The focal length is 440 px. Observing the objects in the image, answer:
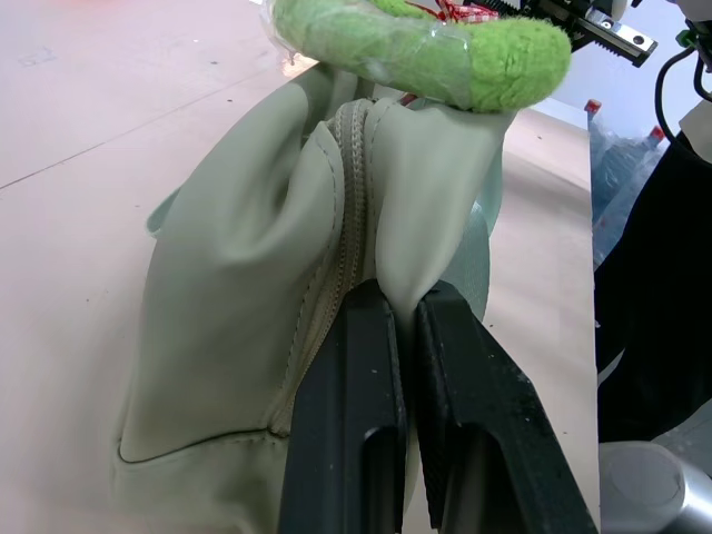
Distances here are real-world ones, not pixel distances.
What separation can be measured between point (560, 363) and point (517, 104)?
0.217 meters

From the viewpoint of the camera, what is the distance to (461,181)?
9.2 cm

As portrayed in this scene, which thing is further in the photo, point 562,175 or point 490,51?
point 562,175

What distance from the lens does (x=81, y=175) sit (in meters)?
0.285

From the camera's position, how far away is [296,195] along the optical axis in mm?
94

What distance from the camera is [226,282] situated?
0.286ft

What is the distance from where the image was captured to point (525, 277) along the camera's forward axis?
13.01 inches

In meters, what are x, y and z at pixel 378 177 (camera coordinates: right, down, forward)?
(0.004, -0.019, 0.096)

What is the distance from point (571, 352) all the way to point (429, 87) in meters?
0.241

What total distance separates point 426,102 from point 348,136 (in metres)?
0.020

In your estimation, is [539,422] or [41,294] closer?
[539,422]

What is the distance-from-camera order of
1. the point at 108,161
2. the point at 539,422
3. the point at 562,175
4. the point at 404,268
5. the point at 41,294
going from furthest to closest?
the point at 562,175
the point at 108,161
the point at 41,294
the point at 404,268
the point at 539,422

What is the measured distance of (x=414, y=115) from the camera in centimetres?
9.9

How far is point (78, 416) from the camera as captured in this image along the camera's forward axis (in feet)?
0.579

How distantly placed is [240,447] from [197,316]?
0.038 metres

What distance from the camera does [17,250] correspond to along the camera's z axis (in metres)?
0.228

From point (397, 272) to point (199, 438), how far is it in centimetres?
6.4

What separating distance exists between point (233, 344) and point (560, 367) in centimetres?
23.6

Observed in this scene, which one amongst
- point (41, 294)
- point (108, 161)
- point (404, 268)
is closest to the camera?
point (404, 268)

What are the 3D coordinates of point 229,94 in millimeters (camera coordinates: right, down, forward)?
(-128, -168, 425)

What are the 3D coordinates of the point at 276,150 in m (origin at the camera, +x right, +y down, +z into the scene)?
(-0.019, -0.027, 0.101)

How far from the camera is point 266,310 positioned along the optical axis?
9.3 cm

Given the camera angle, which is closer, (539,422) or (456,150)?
(539,422)
